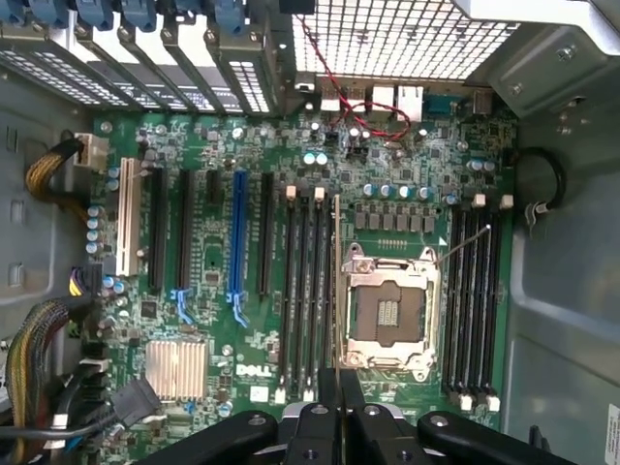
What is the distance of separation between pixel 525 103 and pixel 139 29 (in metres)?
0.214

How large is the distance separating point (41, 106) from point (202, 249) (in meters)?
0.140

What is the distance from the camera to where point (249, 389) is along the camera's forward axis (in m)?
0.293

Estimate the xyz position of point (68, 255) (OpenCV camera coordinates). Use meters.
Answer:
(-0.177, 0.013, 0.278)

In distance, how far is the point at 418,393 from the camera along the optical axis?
0.292 m

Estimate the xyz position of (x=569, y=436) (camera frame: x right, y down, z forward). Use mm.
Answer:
(149, 115, 217)

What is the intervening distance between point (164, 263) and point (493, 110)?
267 mm

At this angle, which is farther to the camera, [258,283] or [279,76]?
[258,283]

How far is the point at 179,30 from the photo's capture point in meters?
0.180

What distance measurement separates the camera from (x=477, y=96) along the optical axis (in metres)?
0.263

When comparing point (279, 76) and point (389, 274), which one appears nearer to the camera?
point (279, 76)

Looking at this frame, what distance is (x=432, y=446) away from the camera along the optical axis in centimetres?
9.7

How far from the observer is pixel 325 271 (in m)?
0.289

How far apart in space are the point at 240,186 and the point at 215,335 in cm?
11.6

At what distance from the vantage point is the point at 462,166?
0.290 metres

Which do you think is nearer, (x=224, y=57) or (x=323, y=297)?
(x=224, y=57)

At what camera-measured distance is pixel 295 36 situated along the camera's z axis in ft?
0.667

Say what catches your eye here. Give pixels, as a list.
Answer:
- ram [336,281]
